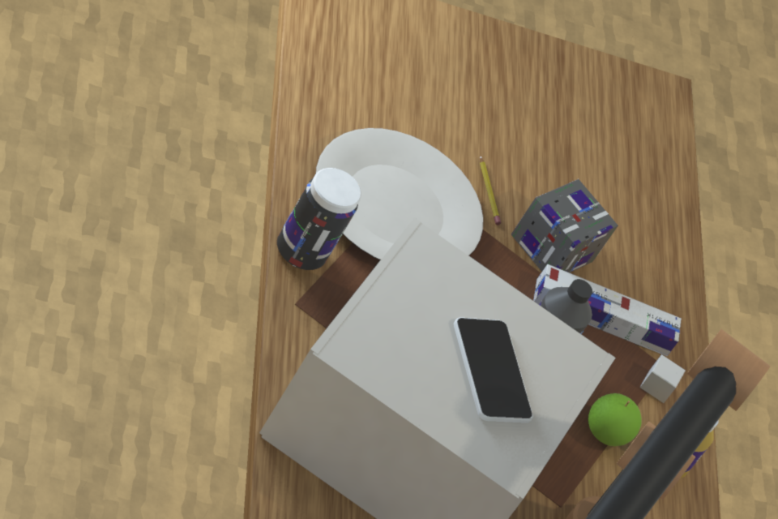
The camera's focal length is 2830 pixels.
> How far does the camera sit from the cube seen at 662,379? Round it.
The cube seen at 662,379 sits about 3.8 metres away.
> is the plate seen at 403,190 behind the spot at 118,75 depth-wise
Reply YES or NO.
NO
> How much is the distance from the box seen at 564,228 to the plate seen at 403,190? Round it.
Roughly 0.2 metres.
